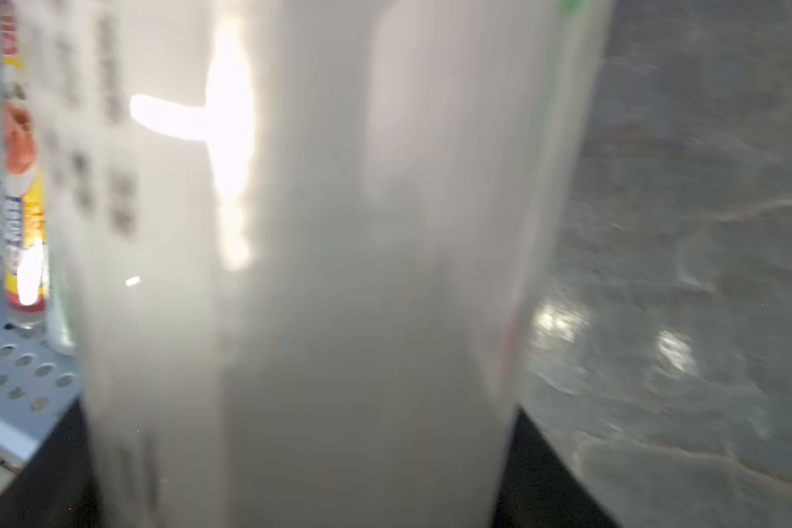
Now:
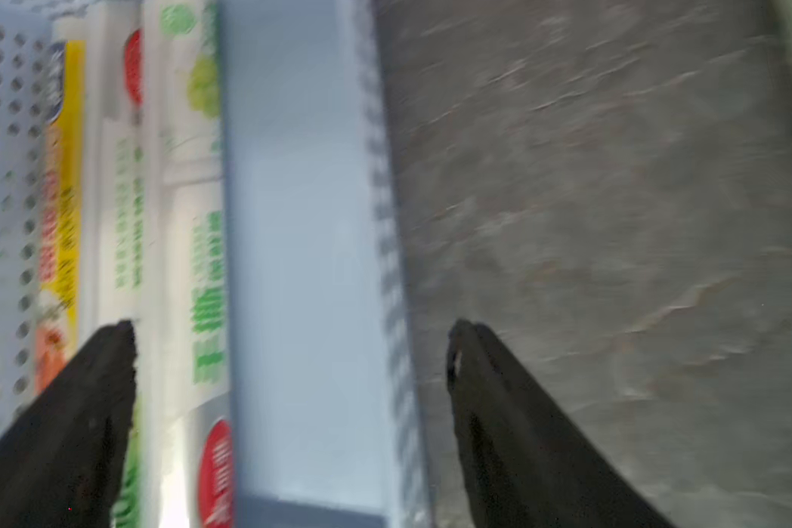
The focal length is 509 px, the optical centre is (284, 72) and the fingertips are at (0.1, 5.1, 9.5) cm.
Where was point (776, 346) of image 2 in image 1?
out of view
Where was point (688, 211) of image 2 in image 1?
out of view
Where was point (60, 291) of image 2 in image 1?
[21, 69]
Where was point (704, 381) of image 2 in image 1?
out of view
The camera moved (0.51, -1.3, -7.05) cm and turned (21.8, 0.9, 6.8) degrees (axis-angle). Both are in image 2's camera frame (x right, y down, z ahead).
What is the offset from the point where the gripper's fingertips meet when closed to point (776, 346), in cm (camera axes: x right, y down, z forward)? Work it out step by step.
Same point in image 1: out of view, so can't triangulate
Depth by eye ≈ 20.6 cm
Right of the camera ≈ 20.0 cm
Down from the camera ≈ 10.4 cm
Offset = (right, down, depth) − fingertips = (20.0, 10.4, 20.6) − (0.1, 5.1, 9.5) = (19.9, 5.3, 11.1) cm
Is that point where the fingertips would close? no
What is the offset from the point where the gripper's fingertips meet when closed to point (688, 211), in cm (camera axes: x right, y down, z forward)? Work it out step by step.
Same point in image 1: out of view, so can't triangulate
Depth by eye ≈ 22.6 cm
Right of the camera ≈ 18.0 cm
Down from the camera ≈ 5.8 cm
Offset = (right, down, depth) − fingertips = (18.0, 5.8, 22.6) − (0.1, 5.1, 9.5) = (17.9, 0.7, 13.1) cm
Is that point where the fingertips would close? no
